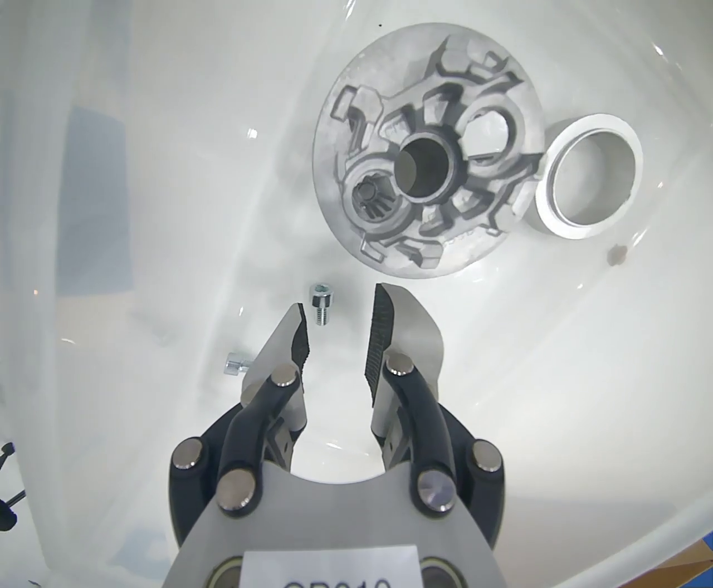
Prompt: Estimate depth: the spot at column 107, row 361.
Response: 15.7 cm

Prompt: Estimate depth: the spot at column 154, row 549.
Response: 25.6 cm

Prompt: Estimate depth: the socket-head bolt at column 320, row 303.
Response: 14.1 cm

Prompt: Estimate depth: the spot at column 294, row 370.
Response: 8.6 cm

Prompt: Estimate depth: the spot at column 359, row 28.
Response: 9.6 cm

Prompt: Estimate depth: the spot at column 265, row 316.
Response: 14.6 cm

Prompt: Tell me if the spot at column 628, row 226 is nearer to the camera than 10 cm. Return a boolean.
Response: false

